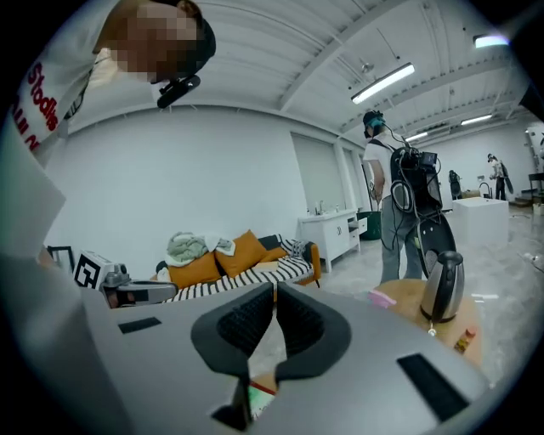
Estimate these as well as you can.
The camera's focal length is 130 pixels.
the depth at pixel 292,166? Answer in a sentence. I'd estimate 2.23 m.
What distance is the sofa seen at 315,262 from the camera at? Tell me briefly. Approximately 1.32 m.
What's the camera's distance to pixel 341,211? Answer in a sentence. I'd say 2.00 m.
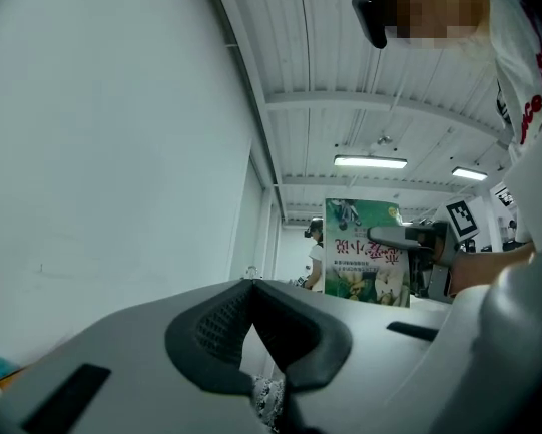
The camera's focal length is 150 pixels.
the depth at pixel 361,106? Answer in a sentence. I'd estimate 1.39 m.
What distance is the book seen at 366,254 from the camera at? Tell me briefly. Approximately 0.22 m.
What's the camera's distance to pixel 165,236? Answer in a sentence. I'd say 0.61 m.
